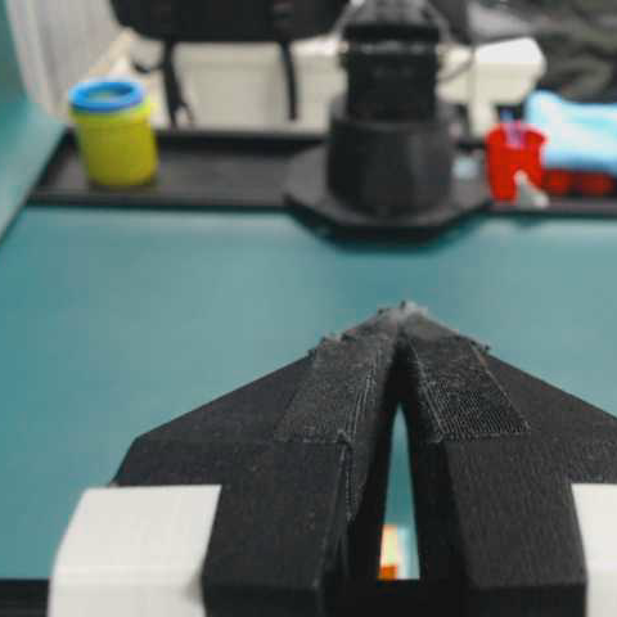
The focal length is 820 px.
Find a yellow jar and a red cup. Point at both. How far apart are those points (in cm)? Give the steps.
Yellow jar: pixel (112, 133), depth ≈ 74.7 cm
Red cup: pixel (513, 160), depth ≈ 79.1 cm
Gap in the image plane ≈ 37.4 cm
Depth gap = 79.1 - 74.7 = 4.4 cm
Straight-line distance = √(gap in the image plane² + depth gap²) = √(37.4² + 4.4²) = 37.7 cm
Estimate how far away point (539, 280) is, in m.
0.678
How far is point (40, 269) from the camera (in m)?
0.654
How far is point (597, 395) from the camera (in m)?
0.559
